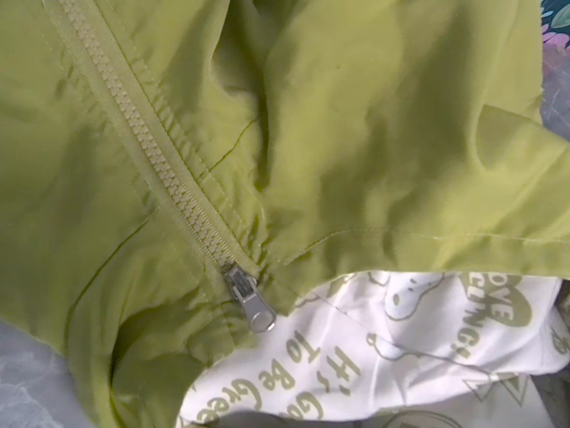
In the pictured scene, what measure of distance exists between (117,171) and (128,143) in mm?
11

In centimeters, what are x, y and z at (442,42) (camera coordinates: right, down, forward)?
(5.4, -5.7, 16.5)

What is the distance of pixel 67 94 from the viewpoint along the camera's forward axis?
0.16 m

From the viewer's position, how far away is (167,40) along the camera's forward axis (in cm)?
17.0

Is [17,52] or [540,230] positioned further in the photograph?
[540,230]

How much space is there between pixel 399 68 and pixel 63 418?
7.76 inches

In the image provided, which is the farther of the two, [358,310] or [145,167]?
[358,310]

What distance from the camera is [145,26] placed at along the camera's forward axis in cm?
16.7

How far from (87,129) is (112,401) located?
10.3 centimetres

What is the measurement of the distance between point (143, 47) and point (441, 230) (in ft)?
0.44

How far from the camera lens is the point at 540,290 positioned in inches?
7.76

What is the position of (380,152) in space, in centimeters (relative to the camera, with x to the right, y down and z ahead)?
(3.5, -2.2, 17.6)

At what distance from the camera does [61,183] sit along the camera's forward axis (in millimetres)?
157

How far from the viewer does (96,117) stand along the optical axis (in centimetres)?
16.3

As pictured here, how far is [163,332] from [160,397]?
0.02m

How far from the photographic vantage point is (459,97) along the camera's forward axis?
0.17 m

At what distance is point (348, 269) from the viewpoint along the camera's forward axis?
0.18m

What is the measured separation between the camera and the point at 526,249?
0.18m

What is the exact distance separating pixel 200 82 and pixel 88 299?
0.09m

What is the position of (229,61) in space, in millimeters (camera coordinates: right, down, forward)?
(-24, -59, 176)
